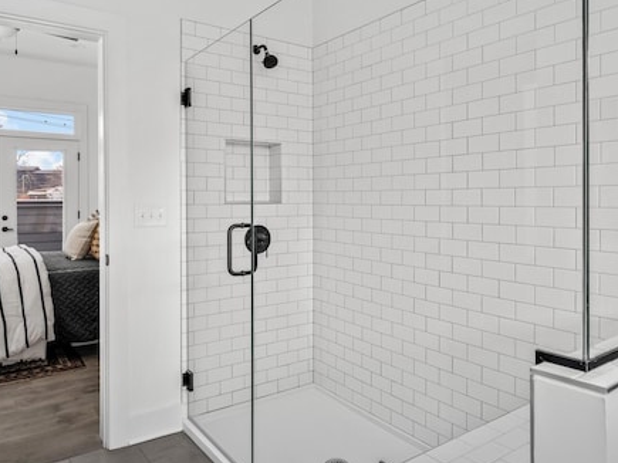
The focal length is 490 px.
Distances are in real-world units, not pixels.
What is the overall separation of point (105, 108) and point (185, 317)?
1149 millimetres

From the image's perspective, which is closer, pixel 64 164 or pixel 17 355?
pixel 17 355

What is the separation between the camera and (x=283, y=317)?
2.31 meters

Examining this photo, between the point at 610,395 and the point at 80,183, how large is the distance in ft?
20.6

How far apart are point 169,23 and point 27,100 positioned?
4.01 metres

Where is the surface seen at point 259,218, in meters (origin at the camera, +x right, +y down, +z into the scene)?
(-0.23, -0.07, 2.28)

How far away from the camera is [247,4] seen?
2.79m

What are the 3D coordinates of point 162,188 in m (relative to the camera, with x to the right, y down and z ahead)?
(-0.76, -0.23, 2.55)

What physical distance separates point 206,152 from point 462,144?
1384mm

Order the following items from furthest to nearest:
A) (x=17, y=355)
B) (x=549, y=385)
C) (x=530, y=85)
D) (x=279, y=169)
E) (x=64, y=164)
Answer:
(x=64, y=164)
(x=17, y=355)
(x=279, y=169)
(x=530, y=85)
(x=549, y=385)

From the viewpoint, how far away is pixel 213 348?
2549 millimetres

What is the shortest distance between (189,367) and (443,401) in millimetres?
1483

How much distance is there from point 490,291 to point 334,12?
134cm

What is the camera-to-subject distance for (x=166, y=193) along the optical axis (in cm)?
256

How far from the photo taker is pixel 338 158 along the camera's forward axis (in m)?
2.07

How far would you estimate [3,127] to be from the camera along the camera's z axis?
5.59 metres

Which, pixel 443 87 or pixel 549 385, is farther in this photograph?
pixel 443 87

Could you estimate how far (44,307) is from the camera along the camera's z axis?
361 centimetres

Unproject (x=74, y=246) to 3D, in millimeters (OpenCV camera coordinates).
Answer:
(-2092, 128, 4378)

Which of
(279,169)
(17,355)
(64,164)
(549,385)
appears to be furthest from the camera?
(64,164)

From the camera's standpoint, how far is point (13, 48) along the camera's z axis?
17.1ft

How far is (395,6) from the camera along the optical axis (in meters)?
1.81

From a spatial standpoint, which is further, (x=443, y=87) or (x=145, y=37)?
(x=145, y=37)
